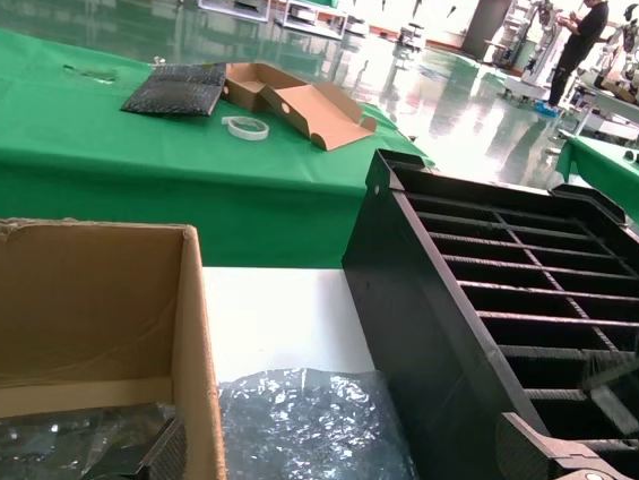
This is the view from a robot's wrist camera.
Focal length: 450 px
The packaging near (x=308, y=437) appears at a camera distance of 36.3 cm.
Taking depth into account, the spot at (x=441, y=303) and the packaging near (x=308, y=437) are 15.5 cm apart.
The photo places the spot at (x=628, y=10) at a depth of 516.8 cm.
